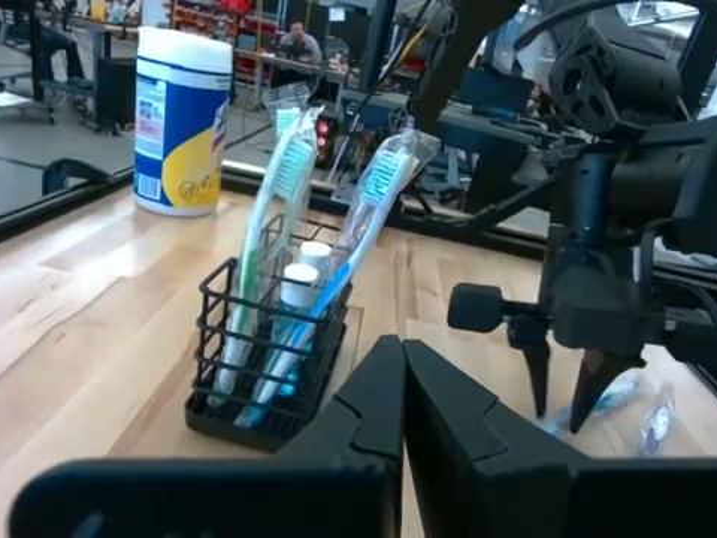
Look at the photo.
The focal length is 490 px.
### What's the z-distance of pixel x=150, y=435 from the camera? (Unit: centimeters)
29.8

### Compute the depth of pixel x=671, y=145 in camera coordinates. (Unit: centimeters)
28.5

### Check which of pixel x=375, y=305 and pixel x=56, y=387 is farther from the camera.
pixel x=375, y=305

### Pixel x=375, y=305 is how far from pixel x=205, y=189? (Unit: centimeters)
27.6

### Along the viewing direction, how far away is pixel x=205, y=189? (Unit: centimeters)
61.6

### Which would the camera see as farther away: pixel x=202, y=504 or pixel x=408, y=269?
pixel x=408, y=269

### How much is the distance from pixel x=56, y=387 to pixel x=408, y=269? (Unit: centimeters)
40.6

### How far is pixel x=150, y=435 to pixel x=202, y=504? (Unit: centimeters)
30.0

